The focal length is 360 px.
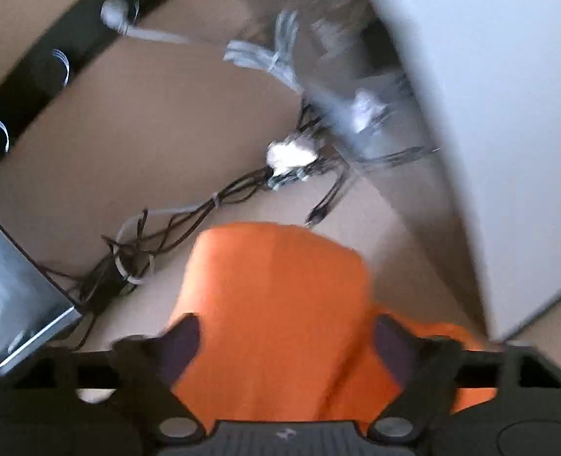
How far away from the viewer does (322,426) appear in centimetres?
5.7

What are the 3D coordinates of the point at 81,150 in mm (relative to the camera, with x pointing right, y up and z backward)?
(-290, 115, -470)

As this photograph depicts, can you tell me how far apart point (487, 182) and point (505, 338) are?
0.433 feet

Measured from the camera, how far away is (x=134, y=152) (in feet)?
1.620

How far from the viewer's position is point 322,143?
46.3 cm

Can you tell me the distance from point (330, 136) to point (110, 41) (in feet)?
1.055

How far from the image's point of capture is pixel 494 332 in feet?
0.651

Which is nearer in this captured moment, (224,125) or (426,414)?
(426,414)

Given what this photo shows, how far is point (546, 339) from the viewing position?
0.184m

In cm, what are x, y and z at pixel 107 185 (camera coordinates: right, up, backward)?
(-26.0, 6.5, -50.6)

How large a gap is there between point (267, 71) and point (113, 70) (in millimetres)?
213

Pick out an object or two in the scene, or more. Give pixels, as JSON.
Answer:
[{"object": "computer case", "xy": [502, 74]}]

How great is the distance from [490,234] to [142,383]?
153mm

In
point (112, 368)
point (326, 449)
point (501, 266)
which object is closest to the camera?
point (326, 449)

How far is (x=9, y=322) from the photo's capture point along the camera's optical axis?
378 millimetres

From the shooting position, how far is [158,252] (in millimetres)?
541

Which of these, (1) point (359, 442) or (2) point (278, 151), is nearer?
(1) point (359, 442)

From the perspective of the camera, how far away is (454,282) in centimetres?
23.1
